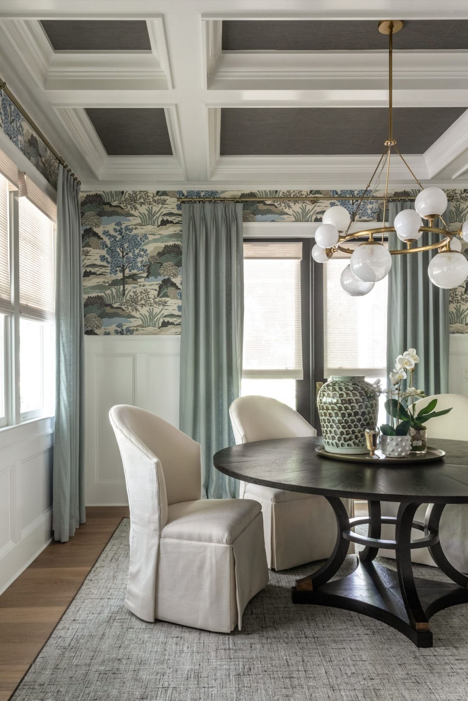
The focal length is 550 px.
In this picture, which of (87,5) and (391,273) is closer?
(87,5)

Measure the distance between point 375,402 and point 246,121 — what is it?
2.14 meters

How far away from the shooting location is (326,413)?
251 cm

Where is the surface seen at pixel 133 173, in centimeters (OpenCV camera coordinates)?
(-79, -140, 433)

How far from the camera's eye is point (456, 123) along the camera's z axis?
11.9ft

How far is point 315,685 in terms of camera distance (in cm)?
190

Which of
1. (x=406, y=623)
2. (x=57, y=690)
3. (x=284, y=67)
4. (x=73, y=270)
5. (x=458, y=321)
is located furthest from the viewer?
(x=458, y=321)

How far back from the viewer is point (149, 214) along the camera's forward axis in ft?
14.8

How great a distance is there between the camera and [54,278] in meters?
3.79

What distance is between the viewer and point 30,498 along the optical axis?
10.5 ft

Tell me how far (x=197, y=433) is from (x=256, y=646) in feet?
7.33

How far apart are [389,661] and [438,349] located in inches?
112

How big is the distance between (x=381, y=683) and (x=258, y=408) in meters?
1.79

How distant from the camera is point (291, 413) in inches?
141

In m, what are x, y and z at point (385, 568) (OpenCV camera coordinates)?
(0.77, 1.12, 2.80)

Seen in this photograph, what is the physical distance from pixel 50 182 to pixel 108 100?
82 cm

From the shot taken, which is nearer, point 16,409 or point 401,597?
point 401,597

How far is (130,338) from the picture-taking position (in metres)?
4.43

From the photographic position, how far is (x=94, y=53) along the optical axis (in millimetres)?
2859

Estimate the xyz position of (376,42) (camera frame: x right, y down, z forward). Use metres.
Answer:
(0.71, -1.55, 2.75)

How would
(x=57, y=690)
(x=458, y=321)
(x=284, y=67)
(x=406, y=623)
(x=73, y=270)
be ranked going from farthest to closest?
(x=458, y=321)
(x=73, y=270)
(x=284, y=67)
(x=406, y=623)
(x=57, y=690)

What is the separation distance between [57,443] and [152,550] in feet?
4.59

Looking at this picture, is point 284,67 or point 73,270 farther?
point 73,270
